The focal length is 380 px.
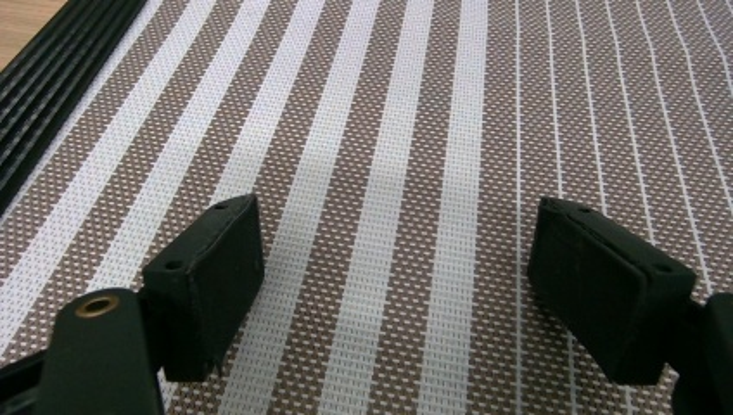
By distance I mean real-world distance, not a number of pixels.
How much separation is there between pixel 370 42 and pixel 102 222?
0.367 feet

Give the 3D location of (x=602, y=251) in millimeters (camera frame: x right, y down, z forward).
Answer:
(44, 8, 70)

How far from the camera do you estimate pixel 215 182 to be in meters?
0.116

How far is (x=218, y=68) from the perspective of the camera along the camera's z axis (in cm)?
14.0

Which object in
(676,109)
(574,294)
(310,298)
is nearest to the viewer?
(574,294)

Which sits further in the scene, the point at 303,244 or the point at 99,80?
the point at 99,80

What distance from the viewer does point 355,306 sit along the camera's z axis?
99 mm

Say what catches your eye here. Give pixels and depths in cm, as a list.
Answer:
- placemat (389, 130): 12.7 cm

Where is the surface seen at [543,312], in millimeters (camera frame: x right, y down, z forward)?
(47, 28, 98)

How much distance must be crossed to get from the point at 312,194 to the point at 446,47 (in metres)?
0.082

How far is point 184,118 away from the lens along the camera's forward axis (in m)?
0.129

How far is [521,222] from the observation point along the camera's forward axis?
11.1 cm

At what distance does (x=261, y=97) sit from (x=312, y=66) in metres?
0.024

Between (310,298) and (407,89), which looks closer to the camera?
(310,298)

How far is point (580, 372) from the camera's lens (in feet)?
0.300

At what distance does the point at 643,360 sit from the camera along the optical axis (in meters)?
0.065

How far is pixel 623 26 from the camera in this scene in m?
0.153
